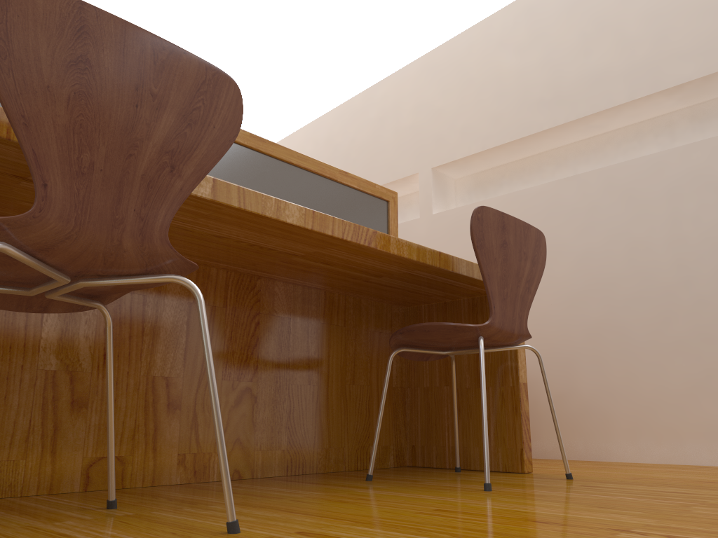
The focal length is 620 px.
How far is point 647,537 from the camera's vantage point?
822 mm

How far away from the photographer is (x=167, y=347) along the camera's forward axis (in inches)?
61.4

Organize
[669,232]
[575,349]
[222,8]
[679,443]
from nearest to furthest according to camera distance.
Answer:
[679,443]
[669,232]
[575,349]
[222,8]

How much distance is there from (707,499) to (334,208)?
1.38 metres

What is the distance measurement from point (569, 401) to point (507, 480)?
42.1 inches

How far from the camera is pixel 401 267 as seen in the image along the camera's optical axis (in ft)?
5.54

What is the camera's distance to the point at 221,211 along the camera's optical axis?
1.24m

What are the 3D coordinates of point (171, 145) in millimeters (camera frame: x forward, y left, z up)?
(897, 271, 179)

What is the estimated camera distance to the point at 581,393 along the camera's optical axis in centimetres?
255

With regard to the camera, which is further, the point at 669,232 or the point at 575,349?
the point at 575,349

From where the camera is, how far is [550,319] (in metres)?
2.70

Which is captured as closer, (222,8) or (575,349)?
(575,349)

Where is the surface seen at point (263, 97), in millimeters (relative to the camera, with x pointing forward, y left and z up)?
(4768, 734, 1315)

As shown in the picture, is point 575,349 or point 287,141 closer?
point 575,349

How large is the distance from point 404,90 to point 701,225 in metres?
1.81

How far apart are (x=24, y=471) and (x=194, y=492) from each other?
13.6 inches

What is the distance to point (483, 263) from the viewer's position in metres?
1.57

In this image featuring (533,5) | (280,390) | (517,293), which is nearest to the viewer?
(517,293)

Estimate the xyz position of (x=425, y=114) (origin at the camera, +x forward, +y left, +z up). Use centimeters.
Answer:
(341, -37, 85)

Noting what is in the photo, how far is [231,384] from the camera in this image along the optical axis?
1680 millimetres

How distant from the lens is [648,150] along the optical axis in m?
2.75

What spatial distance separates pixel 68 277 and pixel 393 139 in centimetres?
286

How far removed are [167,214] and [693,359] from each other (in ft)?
6.85
